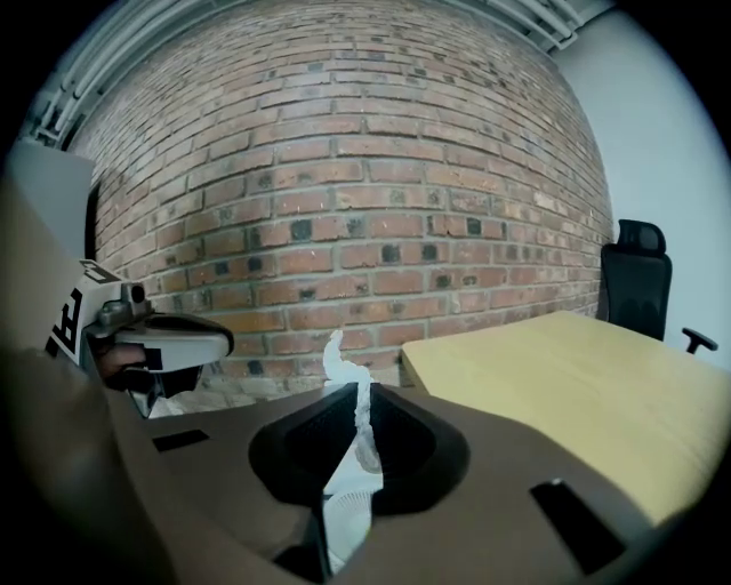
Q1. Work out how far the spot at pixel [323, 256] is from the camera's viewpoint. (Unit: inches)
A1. Around 12.8 in.

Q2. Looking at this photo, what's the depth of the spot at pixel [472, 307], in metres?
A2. Approximately 0.383 m.

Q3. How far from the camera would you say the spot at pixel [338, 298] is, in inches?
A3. I'd estimate 13.7 in.

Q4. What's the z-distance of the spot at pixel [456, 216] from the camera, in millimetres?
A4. I'd estimate 336 mm.

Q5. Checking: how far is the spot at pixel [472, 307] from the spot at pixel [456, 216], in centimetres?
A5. The distance is about 21.9 cm.

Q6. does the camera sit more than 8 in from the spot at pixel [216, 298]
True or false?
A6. True.

